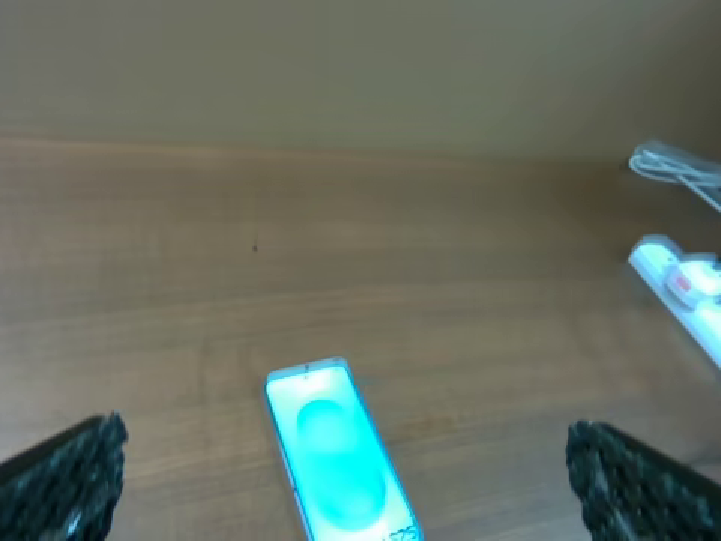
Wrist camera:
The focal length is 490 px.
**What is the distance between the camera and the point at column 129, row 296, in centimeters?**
About 39.7 cm from the camera.

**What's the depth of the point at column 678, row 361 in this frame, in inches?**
The depth is 20.1 in.

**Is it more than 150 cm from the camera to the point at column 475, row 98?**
no

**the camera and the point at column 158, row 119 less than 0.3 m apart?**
no

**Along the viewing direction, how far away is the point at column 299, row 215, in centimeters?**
52.2 cm from the camera.

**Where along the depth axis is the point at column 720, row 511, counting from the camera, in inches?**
The depth is 2.5 in.

